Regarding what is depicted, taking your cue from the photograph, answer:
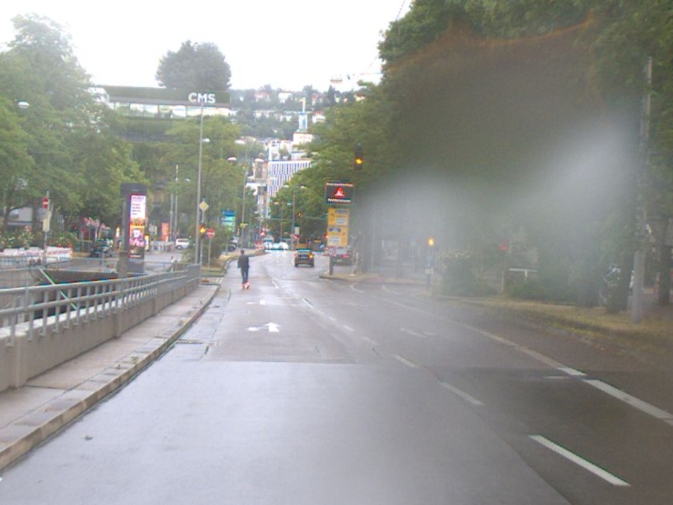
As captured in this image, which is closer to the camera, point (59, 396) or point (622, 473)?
point (622, 473)

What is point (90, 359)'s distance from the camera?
1977 centimetres

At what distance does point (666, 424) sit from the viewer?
13997 mm

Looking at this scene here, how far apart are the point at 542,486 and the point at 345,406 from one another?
5.59 m

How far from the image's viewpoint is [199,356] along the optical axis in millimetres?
23264

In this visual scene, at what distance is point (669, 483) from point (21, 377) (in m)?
7.47

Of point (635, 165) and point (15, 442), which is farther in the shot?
point (635, 165)

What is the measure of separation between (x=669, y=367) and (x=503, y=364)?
2.84 metres

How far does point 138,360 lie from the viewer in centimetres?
1953

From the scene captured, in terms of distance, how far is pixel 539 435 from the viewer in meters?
12.9

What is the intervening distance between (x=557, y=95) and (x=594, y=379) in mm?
13430

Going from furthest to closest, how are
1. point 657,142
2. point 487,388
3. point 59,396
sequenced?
point 657,142 → point 487,388 → point 59,396

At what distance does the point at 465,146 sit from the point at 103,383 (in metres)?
32.5

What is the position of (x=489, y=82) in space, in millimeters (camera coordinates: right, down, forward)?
(3627, -3852, 32984)

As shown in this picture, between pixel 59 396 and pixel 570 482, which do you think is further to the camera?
pixel 59 396

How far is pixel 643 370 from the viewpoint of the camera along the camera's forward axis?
2199cm

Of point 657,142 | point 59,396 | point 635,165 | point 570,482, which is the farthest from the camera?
point 657,142

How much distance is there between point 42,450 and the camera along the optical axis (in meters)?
11.5

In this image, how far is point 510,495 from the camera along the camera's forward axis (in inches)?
370

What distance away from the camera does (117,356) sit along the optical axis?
20.5 meters

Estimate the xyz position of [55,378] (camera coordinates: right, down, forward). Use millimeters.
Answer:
(-3339, 1429, 16575)

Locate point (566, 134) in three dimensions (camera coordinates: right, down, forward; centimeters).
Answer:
(612, -299, 3696)

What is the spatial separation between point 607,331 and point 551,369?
11.7m
